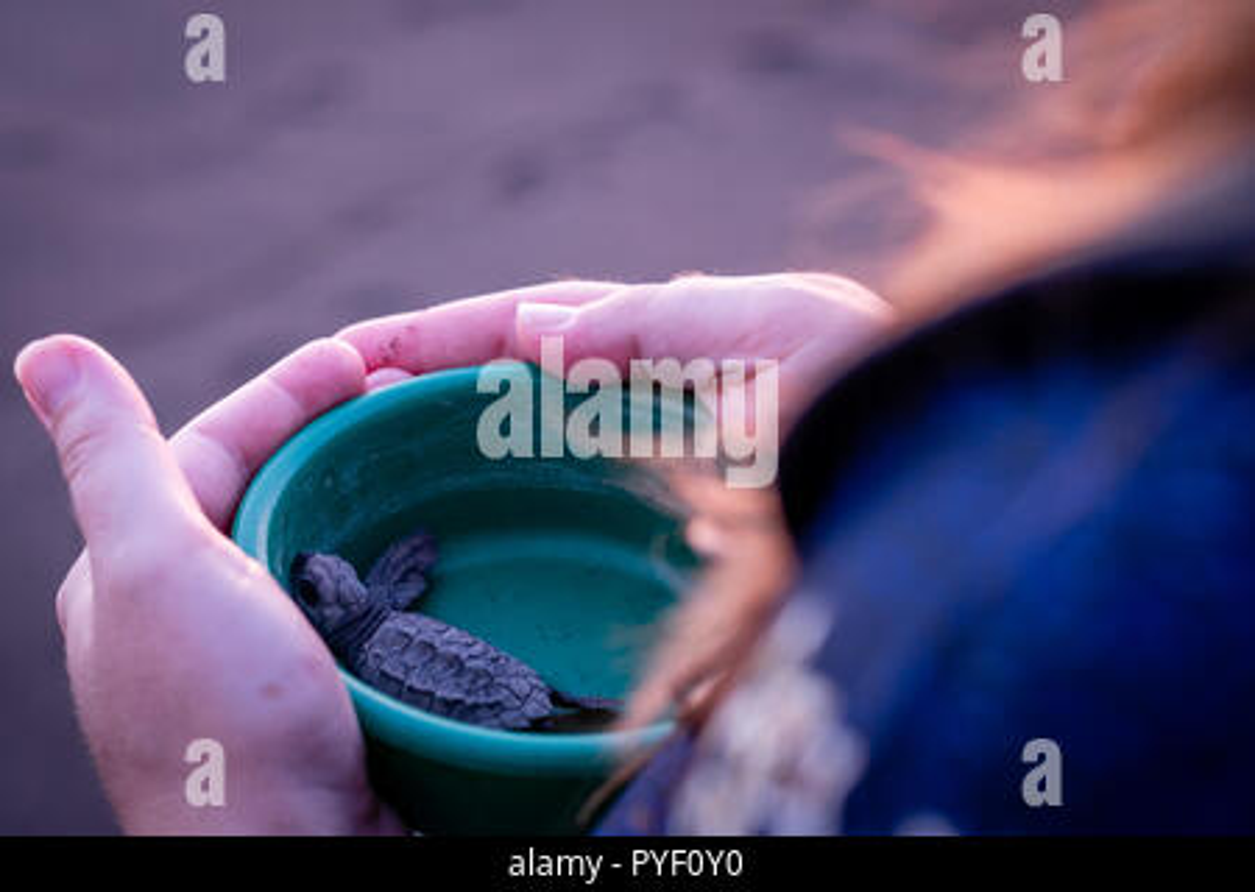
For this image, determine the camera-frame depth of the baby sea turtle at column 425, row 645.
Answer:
33.9 centimeters
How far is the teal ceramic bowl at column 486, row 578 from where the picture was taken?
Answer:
37.3 centimeters
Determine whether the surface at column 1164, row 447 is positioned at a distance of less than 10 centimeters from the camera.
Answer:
Nope
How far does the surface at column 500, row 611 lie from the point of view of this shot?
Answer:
36.7 centimeters
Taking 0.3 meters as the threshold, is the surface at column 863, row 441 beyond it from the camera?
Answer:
Nope
